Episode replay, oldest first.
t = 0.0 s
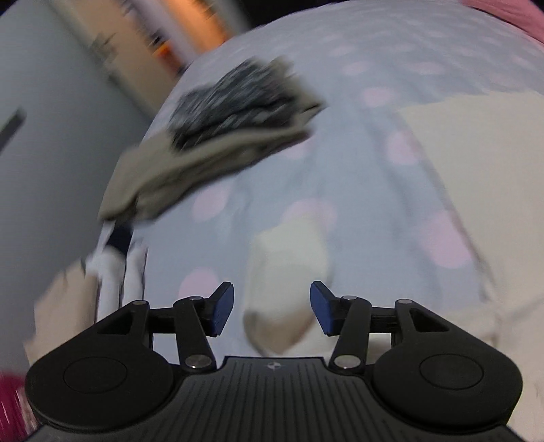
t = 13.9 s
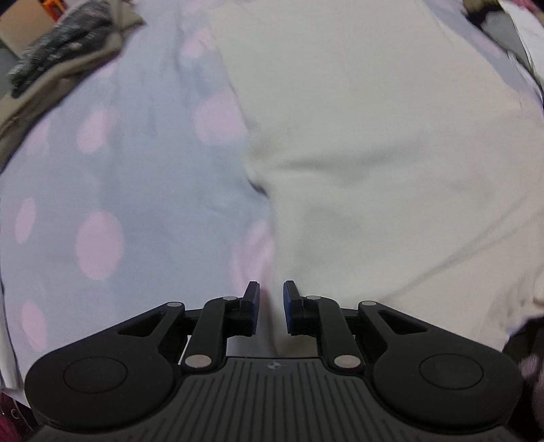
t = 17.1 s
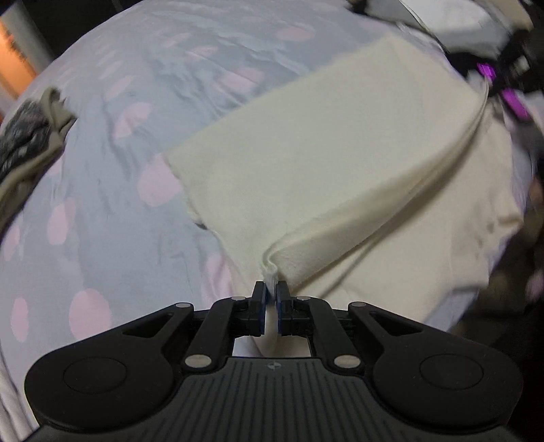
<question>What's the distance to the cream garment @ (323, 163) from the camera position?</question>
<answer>About 0.229 m.</answer>
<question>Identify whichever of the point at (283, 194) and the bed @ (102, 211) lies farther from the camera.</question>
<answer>The bed @ (102, 211).</answer>
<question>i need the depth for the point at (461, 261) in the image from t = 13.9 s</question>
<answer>About 0.169 m.</answer>
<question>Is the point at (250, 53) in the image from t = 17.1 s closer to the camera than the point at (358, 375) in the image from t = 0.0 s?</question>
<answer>No.</answer>
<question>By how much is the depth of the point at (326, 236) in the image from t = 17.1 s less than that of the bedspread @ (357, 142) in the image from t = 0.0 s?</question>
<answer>0.181 m.</answer>
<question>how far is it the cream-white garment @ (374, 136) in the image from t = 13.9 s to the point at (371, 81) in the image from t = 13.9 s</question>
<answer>About 0.078 m.</answer>
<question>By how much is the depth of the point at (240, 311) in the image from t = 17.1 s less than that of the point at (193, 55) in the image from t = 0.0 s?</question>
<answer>2.383 m.</answer>
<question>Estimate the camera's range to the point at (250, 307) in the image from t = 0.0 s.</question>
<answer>About 0.289 m.</answer>
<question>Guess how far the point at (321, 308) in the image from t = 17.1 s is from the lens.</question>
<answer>About 0.096 m.</answer>
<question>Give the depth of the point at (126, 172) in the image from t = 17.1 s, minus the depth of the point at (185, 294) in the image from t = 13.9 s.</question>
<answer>0.076 m.</answer>
